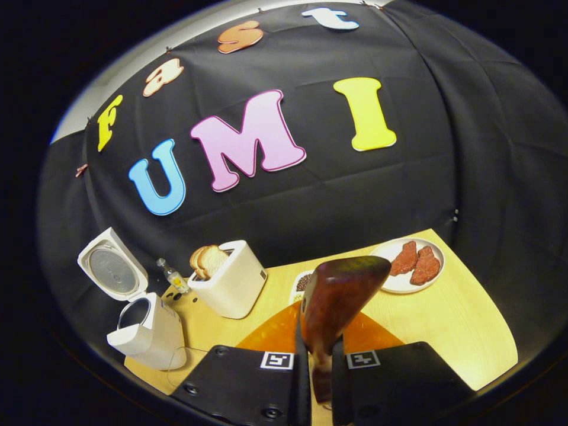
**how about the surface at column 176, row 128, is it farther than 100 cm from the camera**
No.

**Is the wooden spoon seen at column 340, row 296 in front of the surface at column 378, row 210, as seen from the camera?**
Yes.

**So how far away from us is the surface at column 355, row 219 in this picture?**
About 62.5 cm.

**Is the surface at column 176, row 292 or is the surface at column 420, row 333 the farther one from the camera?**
The surface at column 176, row 292.

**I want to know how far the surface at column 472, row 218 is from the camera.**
About 46.0 cm.

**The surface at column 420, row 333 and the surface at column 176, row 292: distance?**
About 88.6 cm.

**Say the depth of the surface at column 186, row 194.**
About 67.5 cm.

